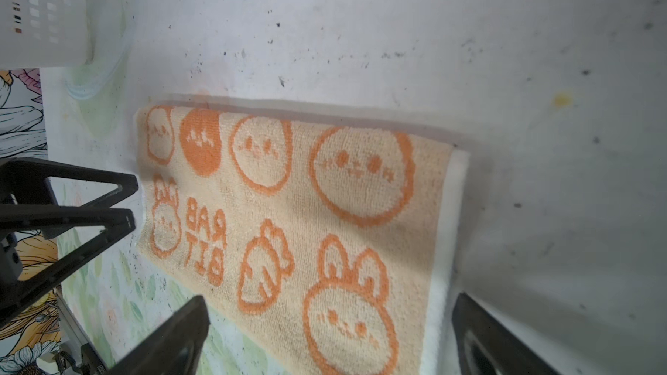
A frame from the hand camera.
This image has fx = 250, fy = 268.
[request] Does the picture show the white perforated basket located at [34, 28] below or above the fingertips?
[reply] above
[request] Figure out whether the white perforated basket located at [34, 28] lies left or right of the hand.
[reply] left
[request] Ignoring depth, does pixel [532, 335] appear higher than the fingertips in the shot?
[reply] no
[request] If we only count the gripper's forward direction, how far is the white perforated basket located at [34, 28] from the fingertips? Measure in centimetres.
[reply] around 23.4 centimetres
